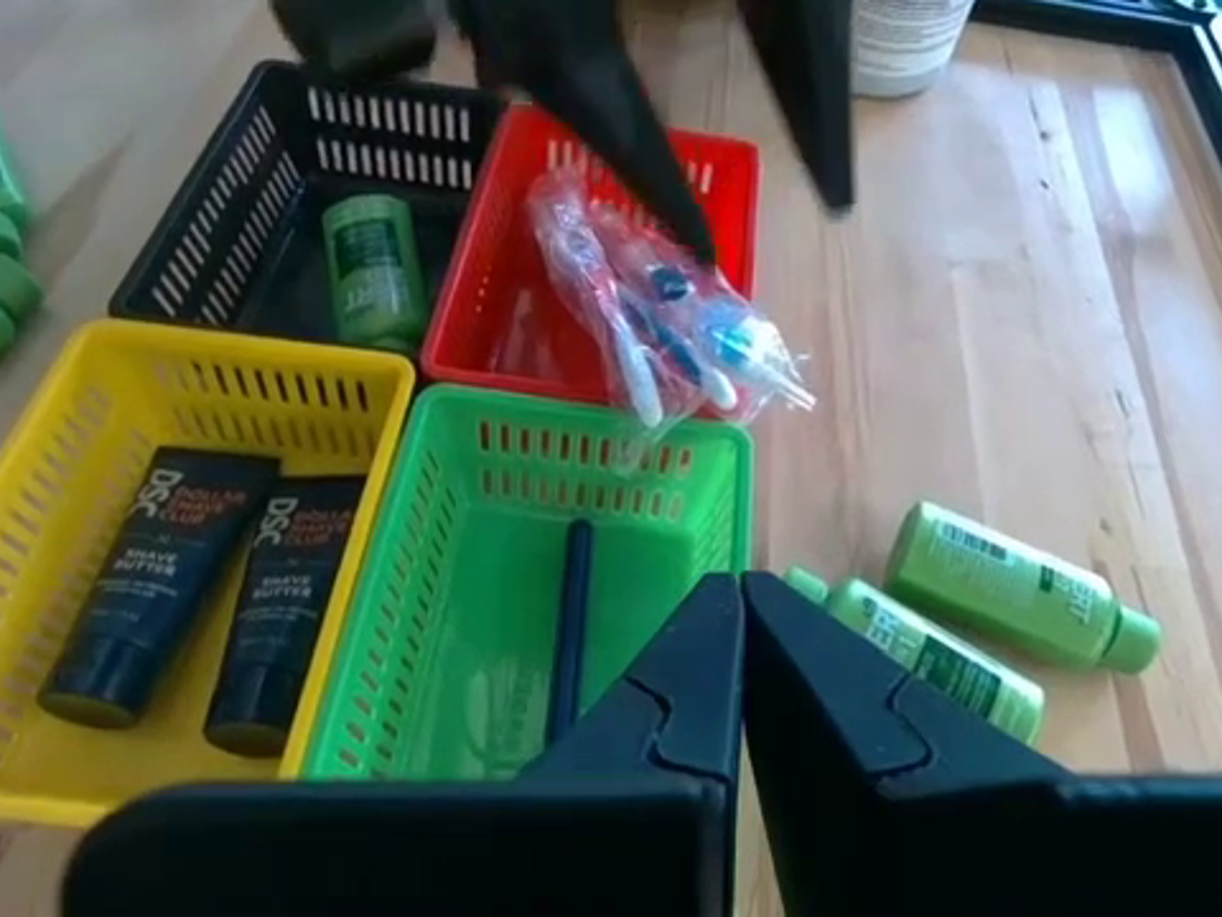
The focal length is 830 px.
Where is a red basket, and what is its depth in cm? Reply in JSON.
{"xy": [497, 271], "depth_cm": 35.3}
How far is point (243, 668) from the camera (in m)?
0.250
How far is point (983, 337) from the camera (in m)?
0.400
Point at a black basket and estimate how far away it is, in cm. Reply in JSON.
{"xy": [316, 141], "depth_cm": 38.4}
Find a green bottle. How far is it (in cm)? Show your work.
Location: (968, 574)
Opposite edges: (894, 543), (1153, 654)
Apparent span = √((1153 − 894)² + (654 − 543)²) = 282 px
Physical span ≈ 10.0 cm
Distance from the camera = focal length × physical span ÷ apparent span = 830 × 10.0 ÷ 282 = 29.4 cm
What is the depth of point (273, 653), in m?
0.254
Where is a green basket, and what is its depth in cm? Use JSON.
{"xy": [505, 467], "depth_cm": 30.1}
